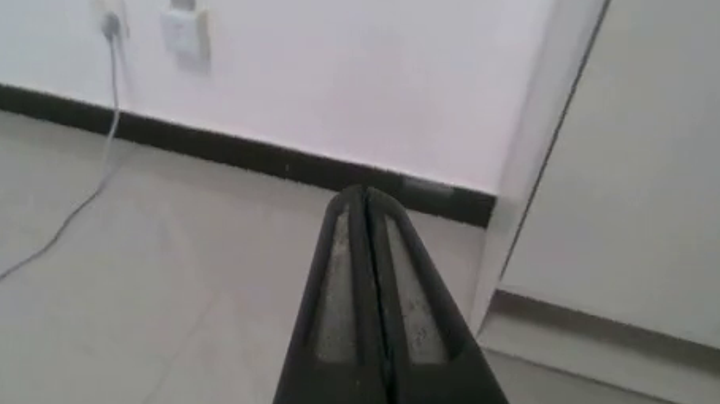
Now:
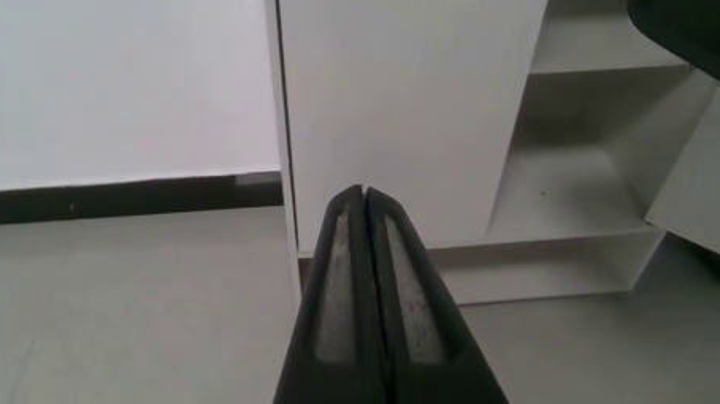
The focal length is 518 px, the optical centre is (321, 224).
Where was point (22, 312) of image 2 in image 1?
[229, 249]
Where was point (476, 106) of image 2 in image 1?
out of view
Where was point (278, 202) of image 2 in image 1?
[476, 222]
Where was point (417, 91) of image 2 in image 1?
[706, 172]
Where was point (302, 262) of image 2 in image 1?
[497, 294]
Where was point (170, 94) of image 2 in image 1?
[417, 94]
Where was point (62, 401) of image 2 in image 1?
[244, 339]
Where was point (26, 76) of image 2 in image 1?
[298, 46]
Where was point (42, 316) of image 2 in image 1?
[243, 257]
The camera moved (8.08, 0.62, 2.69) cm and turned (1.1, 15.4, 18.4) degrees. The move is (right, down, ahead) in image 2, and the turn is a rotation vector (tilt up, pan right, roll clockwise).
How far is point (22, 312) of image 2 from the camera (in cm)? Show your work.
In image 1: (229, 249)
Lens distortion: small
Corrected for the turn = (229, 249) rotated by (-1.1, -15.4, -18.4) degrees = (93, 315)
Parallax in x = 93 − 22 = 71 px
Pixels from centre = 93 − 321 = -228 px
Depth = (focal length × move right − pixels from centre × move ahead) ÷ parallax = (518 × 8.08 − (-228) × 2.69) ÷ 71 = (4185.44 − (-613.32)) ÷ 71 = 4798.76 ÷ 71 = 67.6 cm
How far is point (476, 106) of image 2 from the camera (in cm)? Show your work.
In image 1: out of view, so can't triangulate
Estimated depth ≈ 47.0 cm
